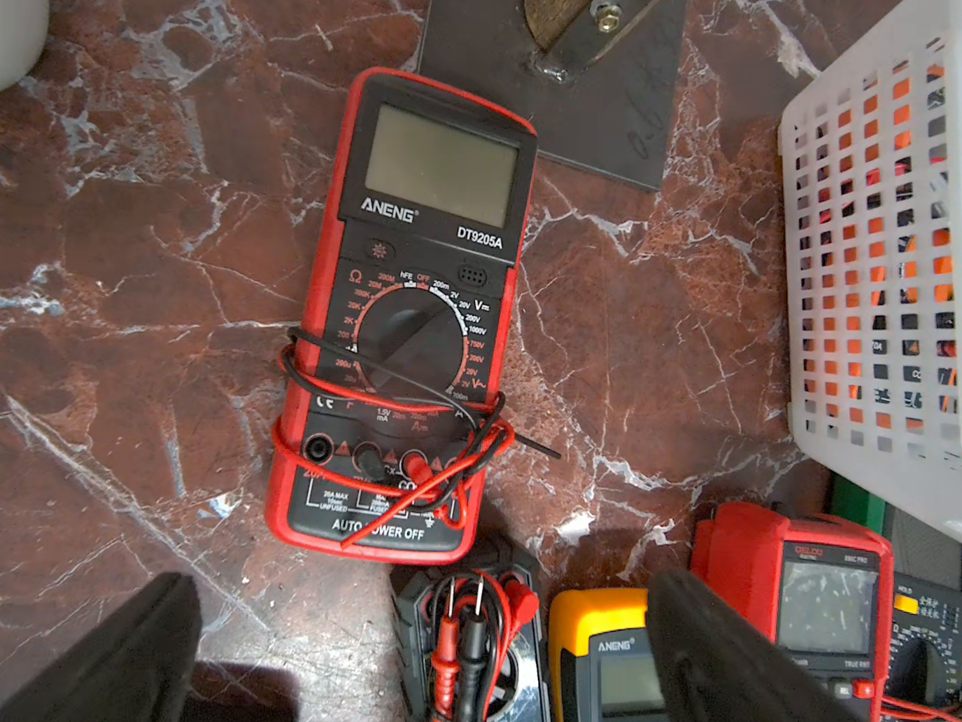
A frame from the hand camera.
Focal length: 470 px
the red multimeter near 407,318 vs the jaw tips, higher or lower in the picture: higher
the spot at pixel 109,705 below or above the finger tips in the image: below
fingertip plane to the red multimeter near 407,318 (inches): 4
